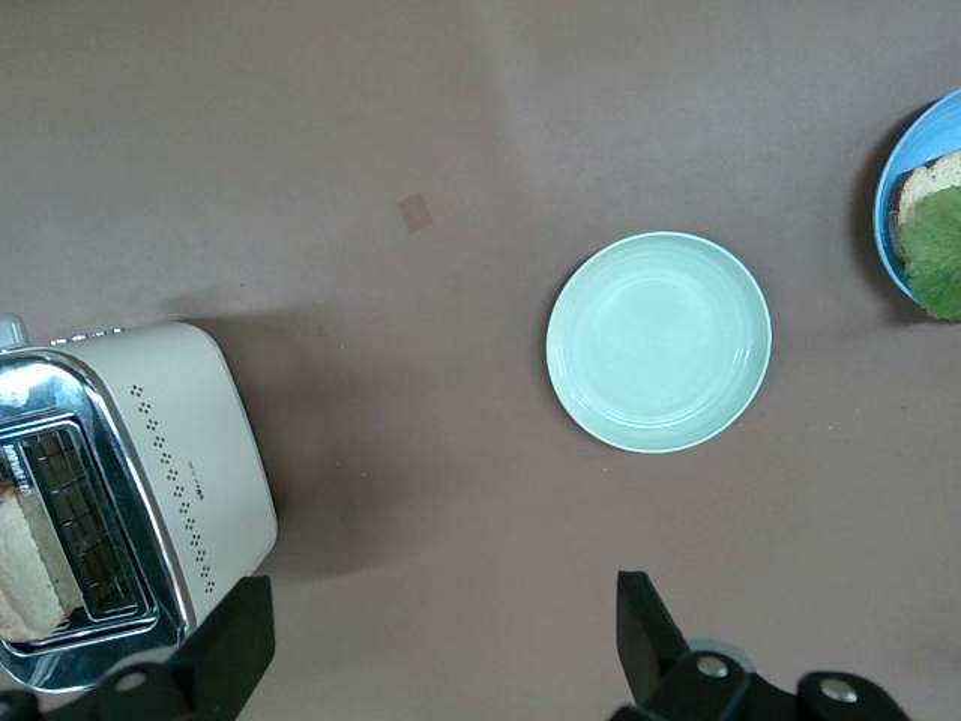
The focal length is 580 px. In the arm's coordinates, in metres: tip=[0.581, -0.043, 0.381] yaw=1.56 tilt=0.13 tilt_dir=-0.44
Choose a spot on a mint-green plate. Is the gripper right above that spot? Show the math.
Mint-green plate: pixel (658, 329)
Spot straight below the gripper: (495, 349)
Offset right in the picture ≈ 0.148 m
Offset up in the picture ≈ 0.017 m
Picture right, in the arm's axes = (cos(yaw), sin(yaw)) = (cos(1.56), sin(1.56)) = (0.011, 1.000)
Picture up, in the arm's axes = (-sin(yaw), cos(yaw)) = (-1.000, 0.011)
Move = offset right * picture right + offset up * picture up = 0.148 * (0.011, 1.000) + 0.017 * (-1.000, 0.011) = (-0.015, 0.148) m
Goal = tip + move = (0.581, -0.043) + (-0.015, 0.148) = (0.566, 0.105) m
Length of the move = sqrt((-0.015)^2 + 0.148^2) = 0.149 m
Lined up (within 0.02 m)? 0.149 >= 0.02, so no
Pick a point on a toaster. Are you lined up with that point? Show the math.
Toaster: pixel (128, 446)
Spot straight below the gripper: (495, 349)
Offset right in the picture ≈ -0.242 m
Offset up in the picture ≈ -0.033 m
Picture right, in the arm's axes = (cos(yaw), sin(yaw)) = (cos(1.56), sin(1.56)) = (0.011, 1.000)
Picture up, in the arm's axes = (-sin(yaw), cos(yaw)) = (-1.000, 0.011)
Move = offset right * picture right + offset up * picture up = -0.242 * (0.011, 1.000) + (-0.033) * (-1.000, 0.011) = (0.030, -0.242) m
Goal = tip + move = (0.581, -0.043) + (0.030, -0.242) = (0.611, -0.285) m
Length of the move = sqrt(0.030^2 + (-0.242)^2) = 0.244 m
Lined up (within 0.02 m)? 0.244 >= 0.02, so no
